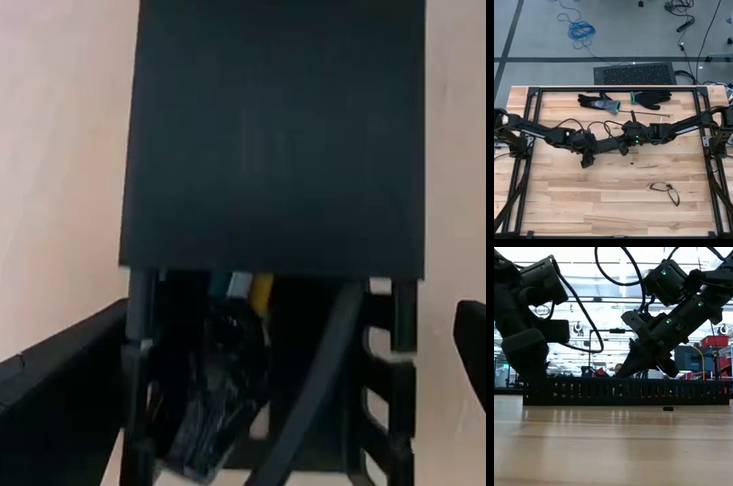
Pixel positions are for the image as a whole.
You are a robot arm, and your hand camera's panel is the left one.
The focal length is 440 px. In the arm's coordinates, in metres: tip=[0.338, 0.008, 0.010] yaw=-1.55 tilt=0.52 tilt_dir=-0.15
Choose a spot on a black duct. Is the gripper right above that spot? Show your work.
Black duct: pixel (274, 135)
Spot straight below the gripper: (304, 324)
Error right in the image ≈ -0.011 m
Error up in the image ≈ 0.031 m
Image right, in the arm's axes = (cos(yaw), sin(yaw)) = (cos(-1.55), sin(-1.55)) = (0.021, -1.000)
Image up, in the arm's axes = (-sin(yaw), cos(yaw)) = (1.000, 0.021)
Move = error right × image right + error up × image up = -0.011 × (0.021, -1.000) + 0.031 × (1.000, 0.021) = (0.031, 0.012) m
Goal = tip + move = (0.338, 0.008) + (0.031, 0.012) = (0.369, 0.020) m
Distance to move = √(0.031² + 0.012²) = 0.033 m
Lined up (within 0.02 m)? 0.033 ≥ 0.02, so no
